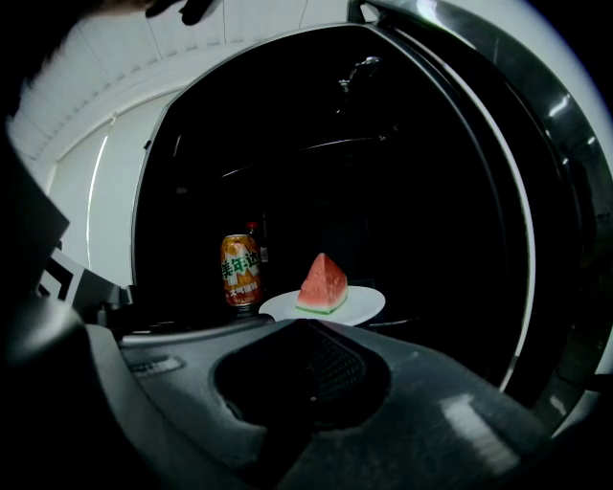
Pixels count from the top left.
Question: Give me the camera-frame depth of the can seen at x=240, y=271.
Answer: 20.1 cm

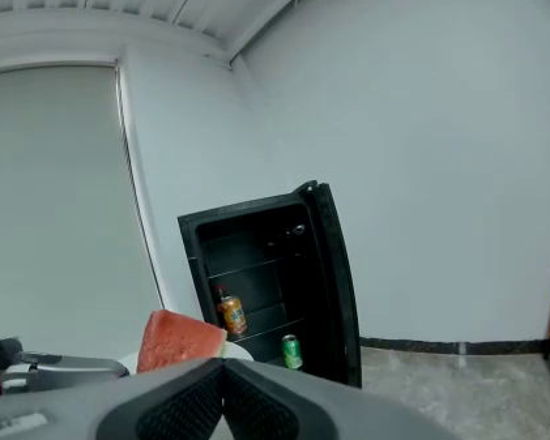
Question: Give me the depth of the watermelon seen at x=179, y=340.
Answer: 12.0 cm

